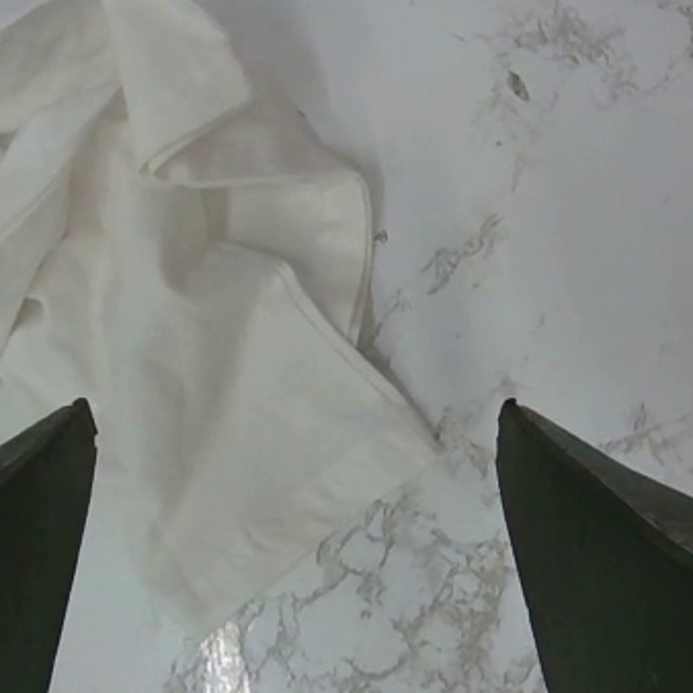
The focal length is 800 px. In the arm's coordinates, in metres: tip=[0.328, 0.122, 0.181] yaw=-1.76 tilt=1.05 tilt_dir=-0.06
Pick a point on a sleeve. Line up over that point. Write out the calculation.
Sleeve: pixel (245, 374)
Spot straight below the gripper: (387, 437)
Offset right in the picture ≈ -0.057 m
Offset up in the picture ≈ 0.025 m
Picture right, in the arm's axes = (cos(yaw), sin(yaw)) = (cos(-1.76), sin(-1.76)) = (-0.188, -0.982)
Picture up, in the arm's axes = (-sin(yaw), cos(yaw)) = (0.982, -0.188)
Move = offset right × picture right + offset up × picture up = -0.057 × (-0.188, -0.982) + 0.025 × (0.982, -0.188) = (0.035, 0.051) m
Target = tip + move = (0.328, 0.122) + (0.035, 0.051) = (0.363, 0.173) m
Distance to move = √(0.035² + 0.051²) = 0.062 m
Lined up already (within 0.02 m)? 0.062 ≥ 0.02, so no
